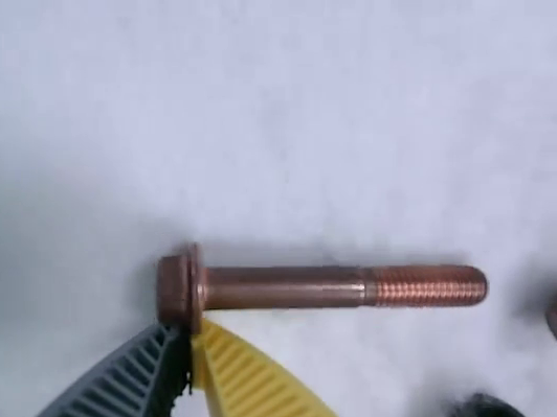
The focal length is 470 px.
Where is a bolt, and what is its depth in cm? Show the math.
Location: (326, 285)
Edge pixels: (156, 287), (488, 287)
Apparent size = 488 - 156 = 332 px
True size ≈ 7.8 cm
Distance from the camera = focal length * true size / apparent size = 470 * 7.8 / 332 = 11.0 cm
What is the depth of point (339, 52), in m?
0.094
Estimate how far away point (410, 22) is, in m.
0.092
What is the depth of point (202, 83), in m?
0.096
